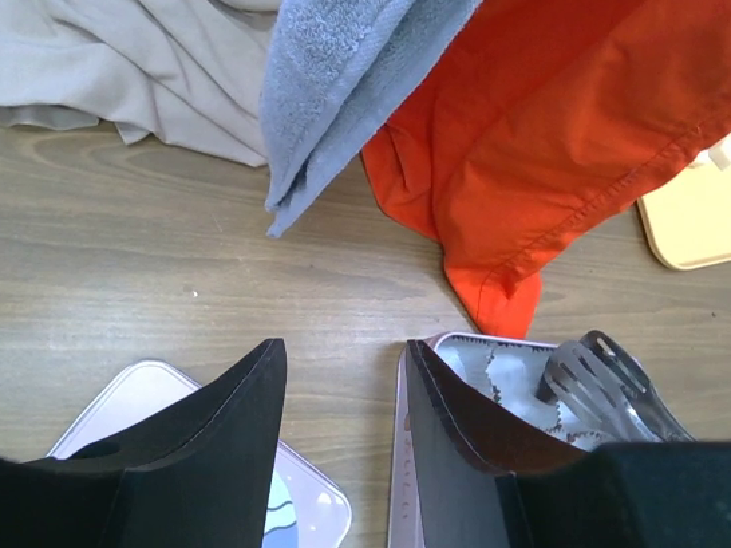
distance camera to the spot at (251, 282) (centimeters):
37.3
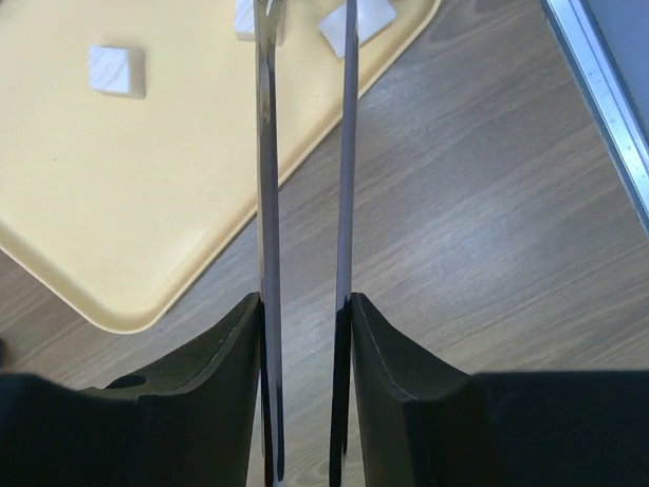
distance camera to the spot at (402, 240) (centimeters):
26.2
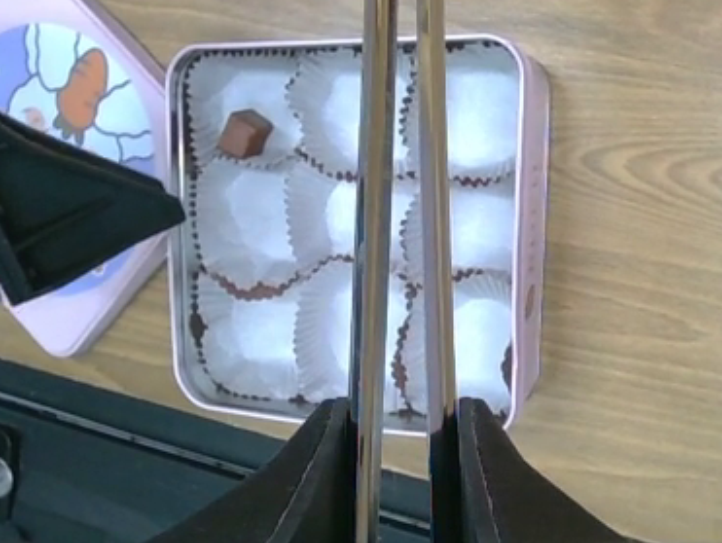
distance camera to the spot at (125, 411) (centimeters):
50.2
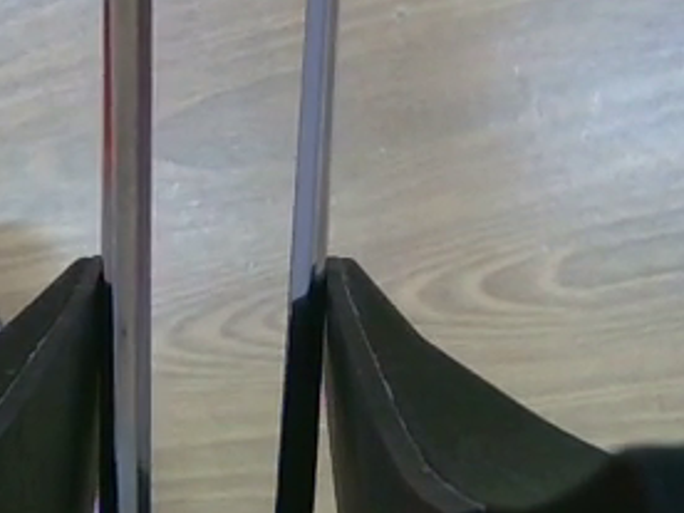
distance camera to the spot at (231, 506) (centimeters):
36.9
